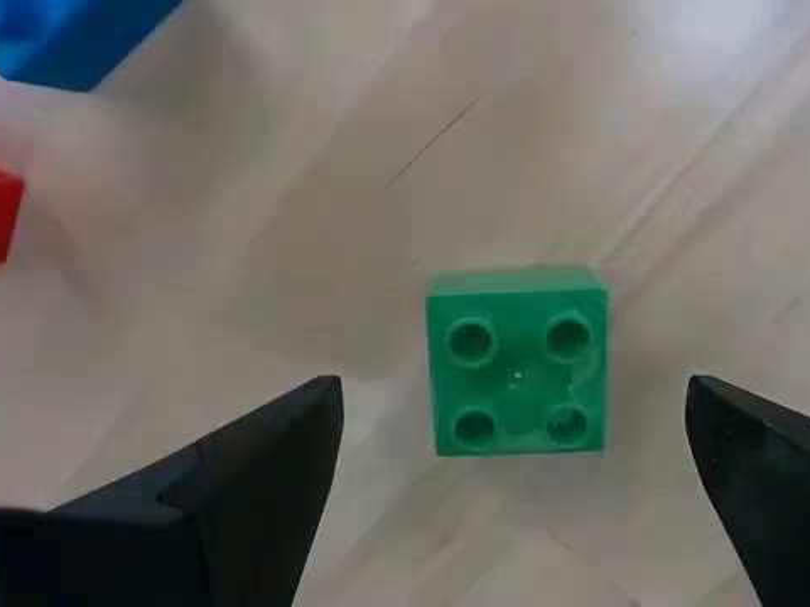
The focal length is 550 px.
In image coordinates where x increases rightward, what sign, negative or positive, does the horizontal displacement from the green cube at pixel (x=517, y=319) to the small blue block at pixel (x=54, y=42) have?
Answer:
negative
If someone meant to list the small blue block at pixel (x=54, y=42) and the green cube at pixel (x=517, y=319) from left to right but mistakenly went right to left, which would they name first, the green cube at pixel (x=517, y=319) or the small blue block at pixel (x=54, y=42)?
Answer:
the green cube
